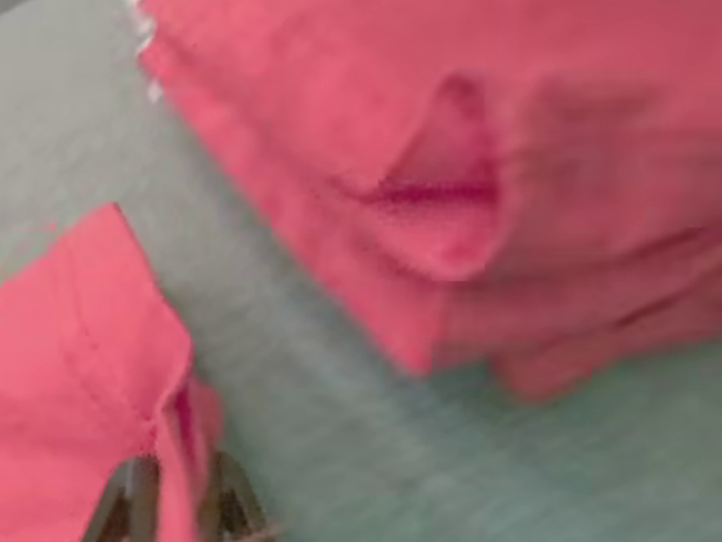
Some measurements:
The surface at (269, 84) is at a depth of 150 mm.
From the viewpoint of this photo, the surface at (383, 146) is 131 mm away.
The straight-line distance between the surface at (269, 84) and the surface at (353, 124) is 20 mm.
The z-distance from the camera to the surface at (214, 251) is 182 mm.
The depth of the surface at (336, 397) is 151 mm.
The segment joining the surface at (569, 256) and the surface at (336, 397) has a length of 50 mm.
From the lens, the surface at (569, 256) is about 120 mm away.
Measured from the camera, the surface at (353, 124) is 141 mm away.
